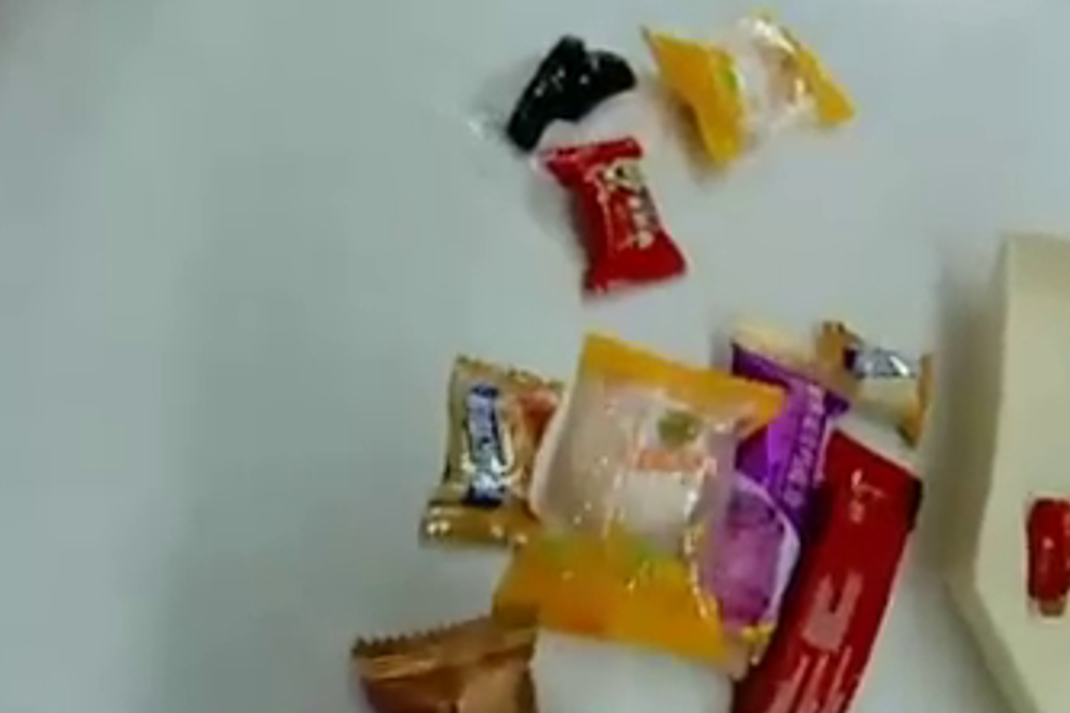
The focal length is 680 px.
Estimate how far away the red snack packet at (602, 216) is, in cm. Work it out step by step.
Real span ≈ 2.2 cm
Endpoints: (575, 226), (652, 201)
Span in pixels = √((652 - 575)² + (226 - 201)²) = 81 px
Distance = focal length × real span / span in pixels = 680 × 2.2 / 81 = 18.5 cm
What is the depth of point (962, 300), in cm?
18.8
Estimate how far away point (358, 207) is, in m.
0.18
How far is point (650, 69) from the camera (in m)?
0.20
